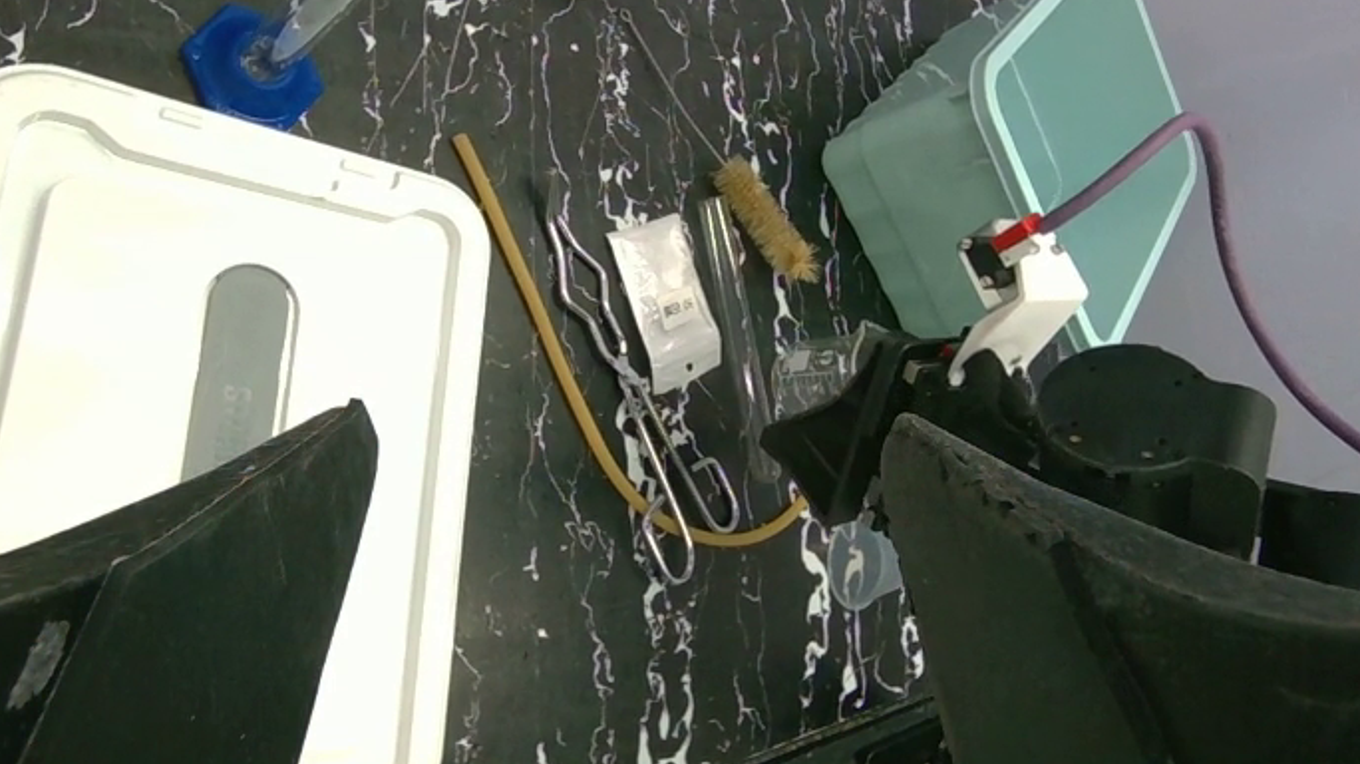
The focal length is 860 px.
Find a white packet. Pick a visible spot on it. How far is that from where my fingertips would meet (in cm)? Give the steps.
Where the fingertips would meet: at (621, 419), depth: about 14.9 cm
White packet: at (653, 247), depth: about 50.4 cm
Forward = object depth - fingertip depth = 50.4 - 14.9 = 35.5 cm
Right of the fingertips: about 1.3 cm
Down from the fingertips: about -5.8 cm
Total distance = sqrt(forward^2 + right^2 + down^2) = sqrt(35.5^2 + 1.3^2 + (-5.8)^2) = 36.0 cm
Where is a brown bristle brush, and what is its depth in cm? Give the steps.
Location: (752, 203)
Edge pixels: (723, 166), (811, 282)
Size in the image = sqrt((811 - 723)^2 + (282 - 166)^2) = 146 px
Actual size: about 9.4 cm
Distance from the camera = focal length * actual size / size in the image = 860 * 9.4 / 146 = 55.4 cm
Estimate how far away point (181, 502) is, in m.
0.10
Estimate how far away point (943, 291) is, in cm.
59.8
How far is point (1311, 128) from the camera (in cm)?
71.2
